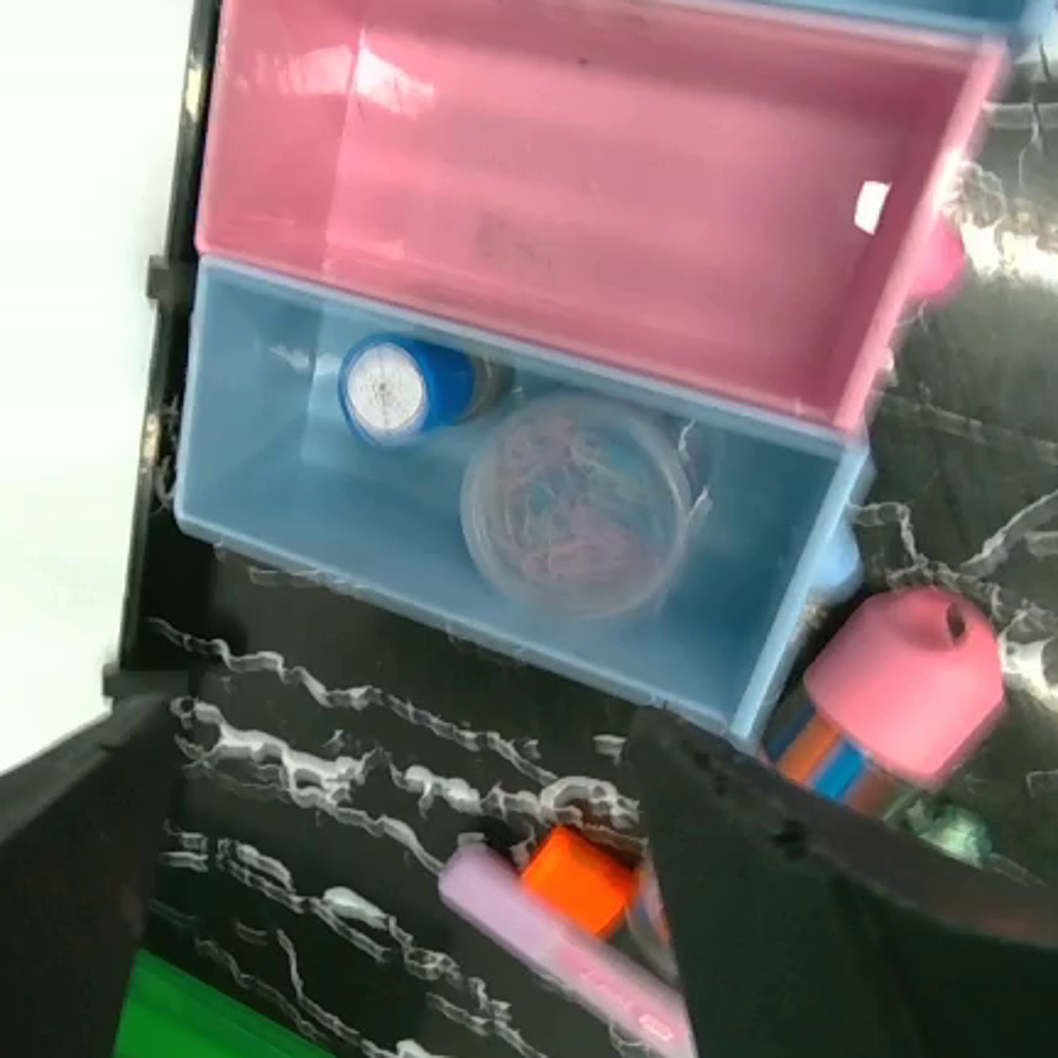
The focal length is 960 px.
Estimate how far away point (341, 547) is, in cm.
27.7
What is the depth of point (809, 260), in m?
0.256
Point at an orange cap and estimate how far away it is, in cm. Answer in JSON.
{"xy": [574, 907], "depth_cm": 32.8}
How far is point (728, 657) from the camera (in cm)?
25.9
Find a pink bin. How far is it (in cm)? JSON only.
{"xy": [611, 167], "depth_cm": 26.7}
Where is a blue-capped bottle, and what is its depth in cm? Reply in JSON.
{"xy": [402, 388], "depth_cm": 24.0}
